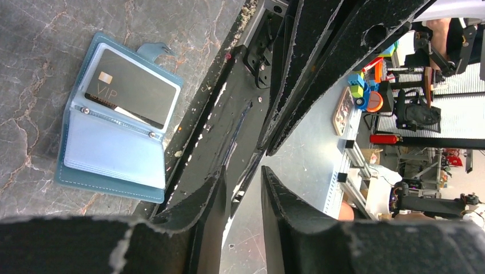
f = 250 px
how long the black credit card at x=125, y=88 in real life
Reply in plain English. 83 millimetres.
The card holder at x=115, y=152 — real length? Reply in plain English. Roughly 92 millimetres at its longest.
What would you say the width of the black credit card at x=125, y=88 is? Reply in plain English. I'd estimate 53 millimetres.
